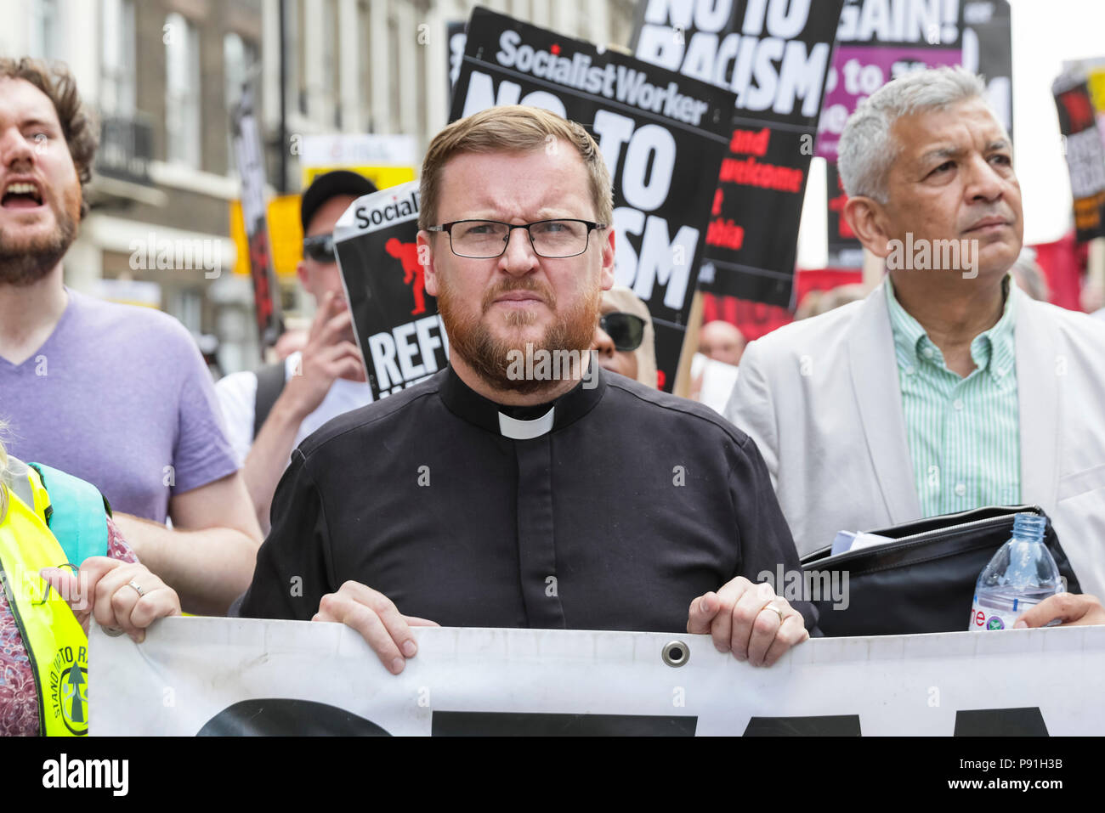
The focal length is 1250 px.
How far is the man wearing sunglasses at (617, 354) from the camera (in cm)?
385.0
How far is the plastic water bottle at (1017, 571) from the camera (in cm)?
265.2
